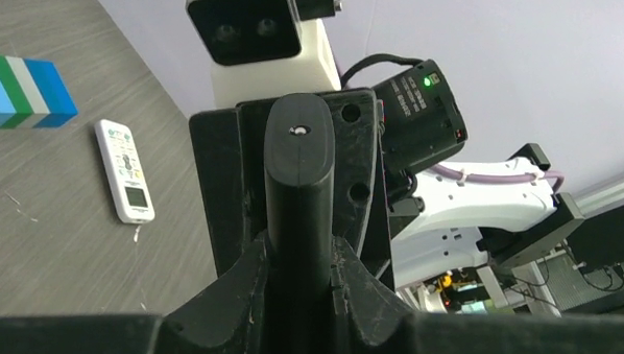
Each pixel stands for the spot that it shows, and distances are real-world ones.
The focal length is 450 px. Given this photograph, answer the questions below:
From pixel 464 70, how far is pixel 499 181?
1.252ft

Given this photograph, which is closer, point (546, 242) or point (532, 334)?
point (532, 334)

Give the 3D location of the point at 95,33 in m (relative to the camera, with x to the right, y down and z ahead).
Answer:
(-0.312, -0.206, 0.646)

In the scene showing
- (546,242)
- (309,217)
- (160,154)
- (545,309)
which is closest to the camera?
(309,217)

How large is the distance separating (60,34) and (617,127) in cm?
86.9

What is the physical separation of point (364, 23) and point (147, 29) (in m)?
0.35

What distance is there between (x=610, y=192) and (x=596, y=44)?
0.27 meters

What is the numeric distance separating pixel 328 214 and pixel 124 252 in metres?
0.47

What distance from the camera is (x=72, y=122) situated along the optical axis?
52.3 cm

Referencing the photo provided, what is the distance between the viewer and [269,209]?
89 mm

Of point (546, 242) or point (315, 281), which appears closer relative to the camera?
point (315, 281)

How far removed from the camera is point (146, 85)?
2.313 ft

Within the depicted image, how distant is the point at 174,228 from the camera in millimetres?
600

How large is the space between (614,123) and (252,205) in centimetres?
79.8

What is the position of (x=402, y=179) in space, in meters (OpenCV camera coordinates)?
(0.061, 0.002, 0.307)

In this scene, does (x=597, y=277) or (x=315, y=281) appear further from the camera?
(x=597, y=277)

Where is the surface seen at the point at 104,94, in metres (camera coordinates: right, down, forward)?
(-0.277, -0.110, 0.599)

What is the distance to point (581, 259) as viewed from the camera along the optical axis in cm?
98.1

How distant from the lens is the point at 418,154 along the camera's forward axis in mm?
275

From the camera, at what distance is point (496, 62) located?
0.73 meters

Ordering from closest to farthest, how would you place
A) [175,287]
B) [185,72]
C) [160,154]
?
[175,287], [160,154], [185,72]

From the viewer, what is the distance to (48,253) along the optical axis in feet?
1.36

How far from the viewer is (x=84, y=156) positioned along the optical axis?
0.51 m
